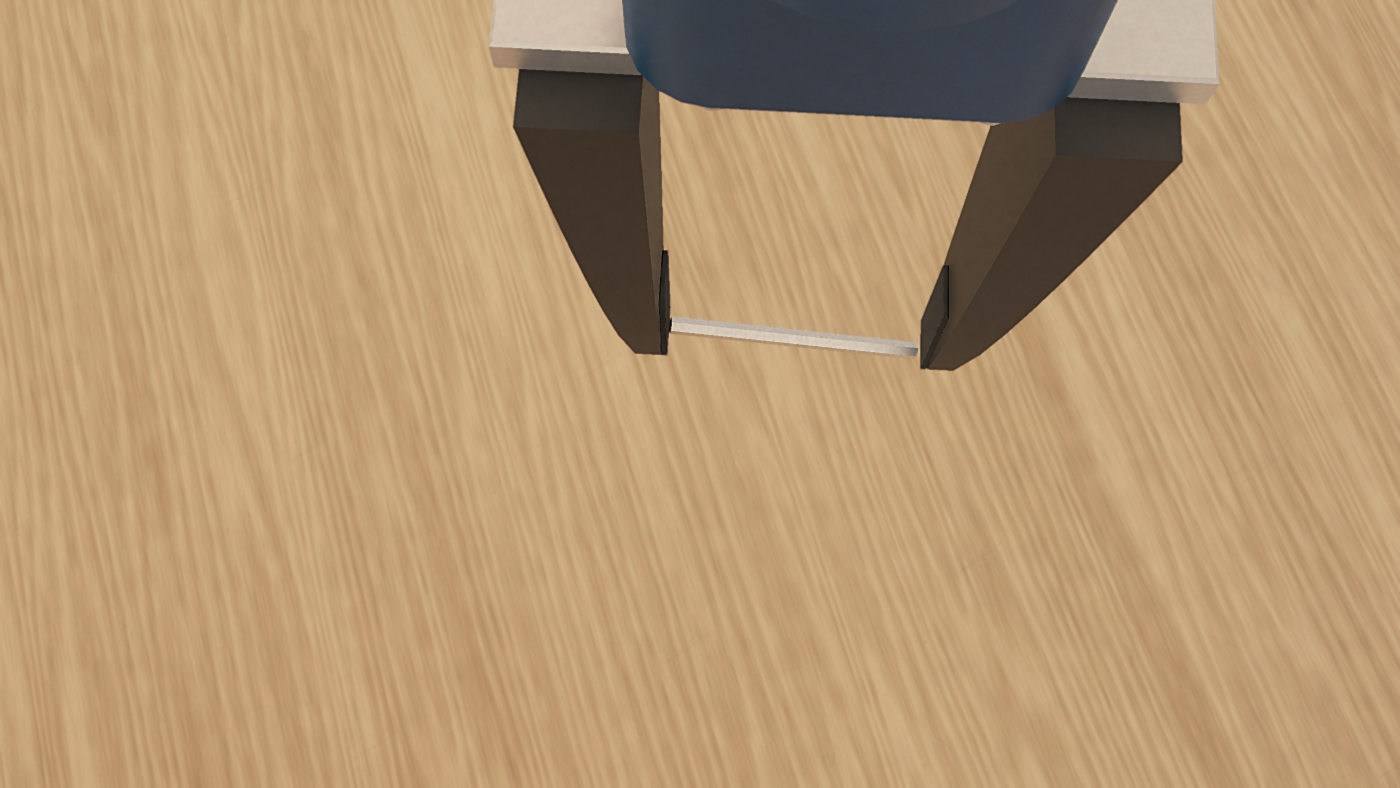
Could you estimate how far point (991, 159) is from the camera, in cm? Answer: 23.2 centimetres
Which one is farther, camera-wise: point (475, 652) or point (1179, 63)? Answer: point (475, 652)
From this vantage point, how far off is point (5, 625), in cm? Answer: 137.4 centimetres
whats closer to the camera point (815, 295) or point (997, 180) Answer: point (997, 180)
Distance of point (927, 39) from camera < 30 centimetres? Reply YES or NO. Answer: YES
